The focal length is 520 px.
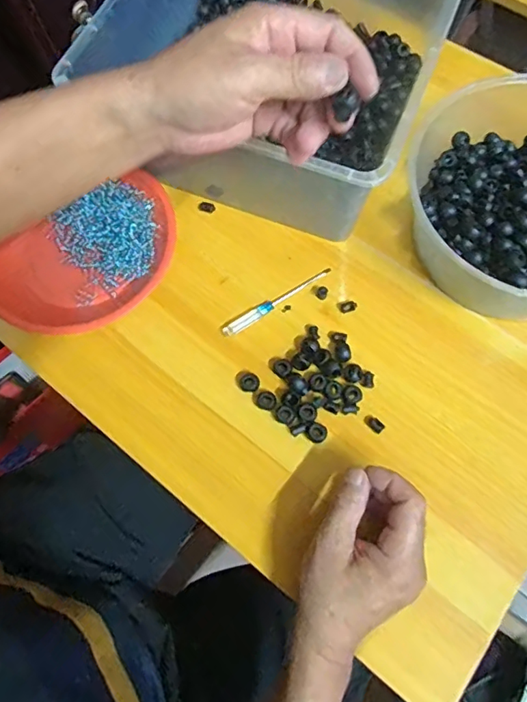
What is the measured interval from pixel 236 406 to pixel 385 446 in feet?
0.463

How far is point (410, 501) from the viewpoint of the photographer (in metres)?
0.385

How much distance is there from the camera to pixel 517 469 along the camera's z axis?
46.1 centimetres

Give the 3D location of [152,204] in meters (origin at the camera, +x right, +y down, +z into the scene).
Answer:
(-0.117, -0.154, 0.535)

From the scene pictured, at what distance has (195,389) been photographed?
511 millimetres

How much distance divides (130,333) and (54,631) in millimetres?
251

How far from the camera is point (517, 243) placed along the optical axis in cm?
45.4

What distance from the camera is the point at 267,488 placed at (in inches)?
18.40

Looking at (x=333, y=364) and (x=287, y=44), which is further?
(x=333, y=364)

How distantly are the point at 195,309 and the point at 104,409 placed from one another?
0.132m

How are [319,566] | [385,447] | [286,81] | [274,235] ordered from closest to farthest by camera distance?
[286,81]
[319,566]
[385,447]
[274,235]

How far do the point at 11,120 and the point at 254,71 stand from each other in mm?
146

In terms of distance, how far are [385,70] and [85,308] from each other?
417 millimetres

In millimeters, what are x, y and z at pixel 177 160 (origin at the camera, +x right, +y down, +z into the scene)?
(-94, -208, 552)

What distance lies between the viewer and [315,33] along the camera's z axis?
0.286 meters

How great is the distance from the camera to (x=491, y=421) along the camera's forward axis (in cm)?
47.4

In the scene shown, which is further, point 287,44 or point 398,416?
point 398,416

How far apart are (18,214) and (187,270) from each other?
0.214 metres

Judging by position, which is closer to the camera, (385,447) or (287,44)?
(287,44)

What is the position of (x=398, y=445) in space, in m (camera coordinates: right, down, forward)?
(0.122, 0.084, 0.476)

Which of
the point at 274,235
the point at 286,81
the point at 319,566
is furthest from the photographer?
the point at 274,235

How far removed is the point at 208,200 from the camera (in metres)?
0.555

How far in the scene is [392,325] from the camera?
1.658 feet
